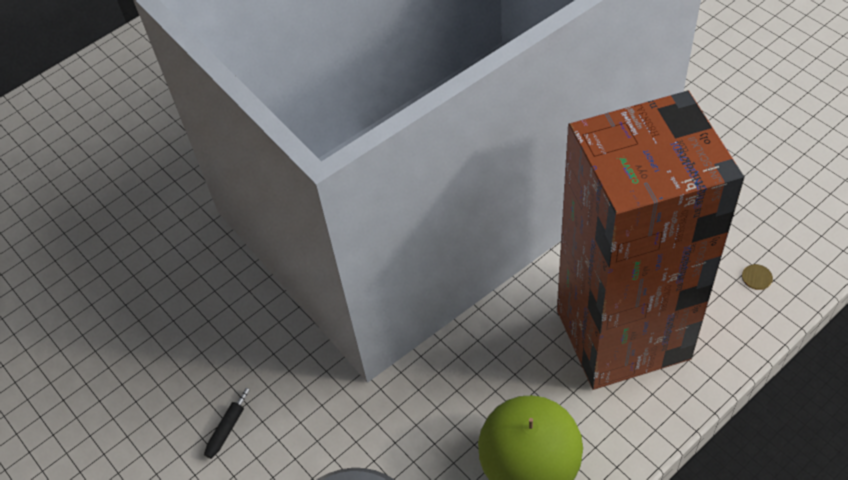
Comparing the box @ x=642, y=235 with point x=626, y=62, the nearer to the camera is the box @ x=642, y=235.
From the camera's viewpoint, the closer of point x=642, y=260 and the coin @ x=757, y=277 is point x=642, y=260.
The camera sees the plug @ x=225, y=426 at a depth of 676 mm.
The Euclidean distance from the box @ x=642, y=235 to the plug @ x=225, y=426 measures 312 mm.
The depth at point x=323, y=287 is 642 mm.
Between point x=325, y=421 and point x=93, y=12, the object deeper in the scene is point x=93, y=12.
Seen from the camera, point x=547, y=20 lies at a depth of 579 mm.
Judging by eye, point x=293, y=291 is 729 mm from the camera.
